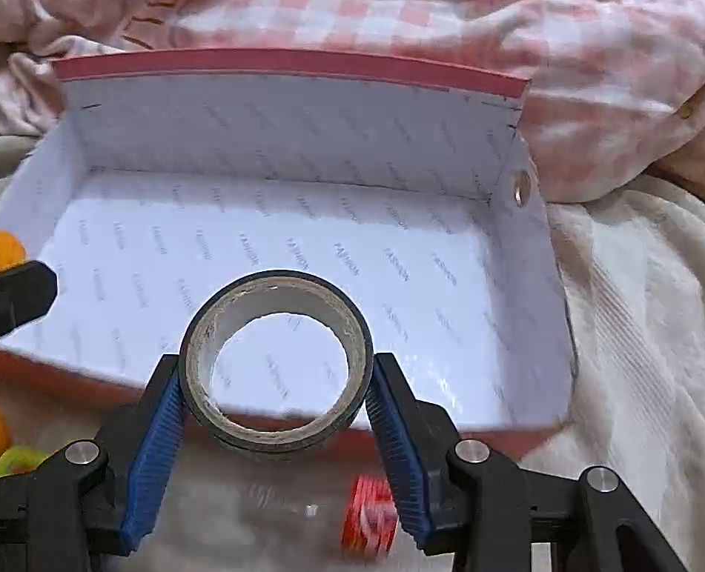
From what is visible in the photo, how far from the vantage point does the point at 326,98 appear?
225 millimetres

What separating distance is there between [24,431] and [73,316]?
70 mm

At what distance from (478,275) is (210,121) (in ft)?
0.58

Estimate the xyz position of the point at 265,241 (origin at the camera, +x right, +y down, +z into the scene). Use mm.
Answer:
(-48, -25, 249)

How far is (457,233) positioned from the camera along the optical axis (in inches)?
10.31

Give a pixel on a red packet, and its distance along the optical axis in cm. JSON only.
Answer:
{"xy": [369, 514], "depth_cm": 14.8}

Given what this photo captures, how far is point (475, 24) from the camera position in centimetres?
21.0

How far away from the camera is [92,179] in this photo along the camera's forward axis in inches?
10.63

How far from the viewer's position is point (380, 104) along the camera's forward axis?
22.5 cm

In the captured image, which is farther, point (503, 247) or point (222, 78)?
point (503, 247)

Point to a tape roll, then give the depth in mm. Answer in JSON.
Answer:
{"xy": [276, 371], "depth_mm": 205}

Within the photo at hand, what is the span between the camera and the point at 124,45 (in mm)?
260

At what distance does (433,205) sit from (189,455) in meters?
0.19

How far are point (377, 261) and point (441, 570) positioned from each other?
0.520 ft

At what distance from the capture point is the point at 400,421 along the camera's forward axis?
93mm

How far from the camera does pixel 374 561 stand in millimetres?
156

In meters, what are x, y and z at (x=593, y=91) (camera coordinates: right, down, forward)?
(0.140, -0.104, 0.214)

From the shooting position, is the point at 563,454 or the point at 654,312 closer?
the point at 563,454

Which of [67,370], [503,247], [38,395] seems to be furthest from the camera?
[503,247]
